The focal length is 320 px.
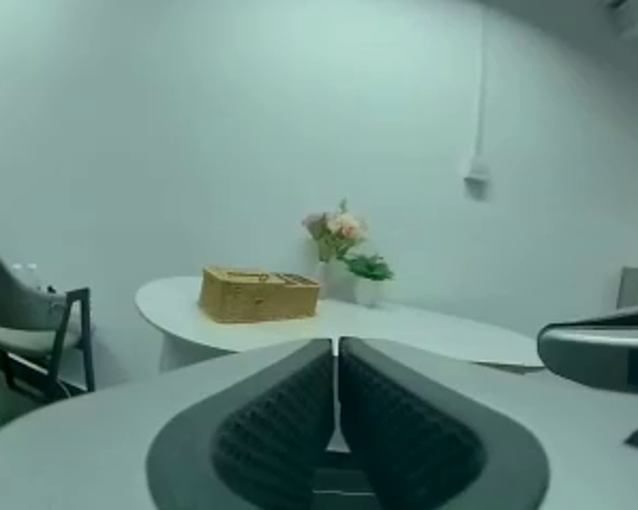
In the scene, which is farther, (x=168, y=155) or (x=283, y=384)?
(x=168, y=155)

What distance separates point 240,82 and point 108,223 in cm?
82.0

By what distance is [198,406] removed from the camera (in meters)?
0.073

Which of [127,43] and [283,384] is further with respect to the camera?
[127,43]

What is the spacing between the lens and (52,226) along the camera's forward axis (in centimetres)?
125.1

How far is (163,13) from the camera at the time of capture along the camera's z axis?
1143 mm

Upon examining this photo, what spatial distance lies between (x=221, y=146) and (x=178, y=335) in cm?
83.5

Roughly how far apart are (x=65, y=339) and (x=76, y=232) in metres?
0.477

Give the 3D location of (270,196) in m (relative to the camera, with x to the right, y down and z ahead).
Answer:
(-0.190, -0.226, 1.246)

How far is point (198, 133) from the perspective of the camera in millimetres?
1213

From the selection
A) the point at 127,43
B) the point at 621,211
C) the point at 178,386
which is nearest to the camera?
the point at 178,386

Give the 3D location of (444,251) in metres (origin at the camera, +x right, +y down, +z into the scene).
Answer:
(0.515, -0.002, 1.294)

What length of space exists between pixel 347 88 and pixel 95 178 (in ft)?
3.782

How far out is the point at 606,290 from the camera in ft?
4.457

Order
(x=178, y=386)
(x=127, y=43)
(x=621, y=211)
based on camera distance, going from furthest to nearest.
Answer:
(x=621, y=211) > (x=127, y=43) > (x=178, y=386)

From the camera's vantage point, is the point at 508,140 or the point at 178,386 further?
the point at 508,140

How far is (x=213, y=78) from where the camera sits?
1.185 m

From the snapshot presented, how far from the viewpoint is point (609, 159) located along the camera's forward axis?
1279 mm

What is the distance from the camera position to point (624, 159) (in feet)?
4.208

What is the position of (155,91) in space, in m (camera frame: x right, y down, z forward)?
(-0.714, -0.669, 1.188)

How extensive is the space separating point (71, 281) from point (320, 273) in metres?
1.102

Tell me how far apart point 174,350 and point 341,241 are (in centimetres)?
61.5

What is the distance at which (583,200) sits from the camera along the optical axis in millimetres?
1296
